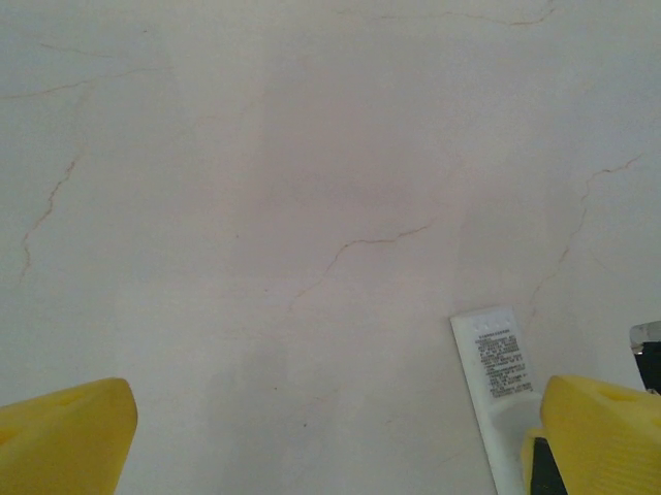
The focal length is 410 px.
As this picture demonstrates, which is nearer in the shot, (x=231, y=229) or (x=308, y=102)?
(x=231, y=229)

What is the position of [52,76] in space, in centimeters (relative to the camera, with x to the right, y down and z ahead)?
(-21.7, -13.3, 31.3)

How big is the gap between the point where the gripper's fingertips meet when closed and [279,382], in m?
0.195

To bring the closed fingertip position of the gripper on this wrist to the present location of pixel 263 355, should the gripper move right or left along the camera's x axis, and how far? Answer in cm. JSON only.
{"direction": "left", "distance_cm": 4.8}

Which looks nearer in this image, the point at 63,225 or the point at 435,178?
the point at 63,225

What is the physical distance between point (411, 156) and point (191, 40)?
0.210m

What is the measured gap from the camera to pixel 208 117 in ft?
1.060

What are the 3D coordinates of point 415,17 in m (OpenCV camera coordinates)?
(0.081, -0.220, 0.384)

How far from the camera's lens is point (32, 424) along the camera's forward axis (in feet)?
0.231

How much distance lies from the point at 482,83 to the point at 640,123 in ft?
0.539

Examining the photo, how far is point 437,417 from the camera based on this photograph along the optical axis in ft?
0.938

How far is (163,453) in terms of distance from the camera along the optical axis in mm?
255

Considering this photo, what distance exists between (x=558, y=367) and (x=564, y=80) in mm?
272

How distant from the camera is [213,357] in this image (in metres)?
0.275

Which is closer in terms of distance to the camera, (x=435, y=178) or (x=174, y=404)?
(x=174, y=404)

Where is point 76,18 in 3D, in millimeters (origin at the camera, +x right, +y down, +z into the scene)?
(-209, -188, 330)

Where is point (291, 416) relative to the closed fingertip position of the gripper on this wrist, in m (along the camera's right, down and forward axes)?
(-0.028, 0.079, 0.178)

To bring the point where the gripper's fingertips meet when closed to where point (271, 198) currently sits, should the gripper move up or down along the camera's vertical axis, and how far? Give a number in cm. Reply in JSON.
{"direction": "up", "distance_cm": 7.2}

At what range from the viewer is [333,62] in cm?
35.6

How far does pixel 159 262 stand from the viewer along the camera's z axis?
286mm

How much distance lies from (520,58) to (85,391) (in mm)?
441

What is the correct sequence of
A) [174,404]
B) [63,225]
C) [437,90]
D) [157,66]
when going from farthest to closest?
[437,90] > [157,66] > [63,225] > [174,404]

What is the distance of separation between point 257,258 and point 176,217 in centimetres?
6.7

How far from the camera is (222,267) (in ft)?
0.958

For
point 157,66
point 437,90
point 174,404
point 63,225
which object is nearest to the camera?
point 174,404

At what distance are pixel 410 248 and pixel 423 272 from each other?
0.022 meters

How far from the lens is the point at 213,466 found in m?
0.257
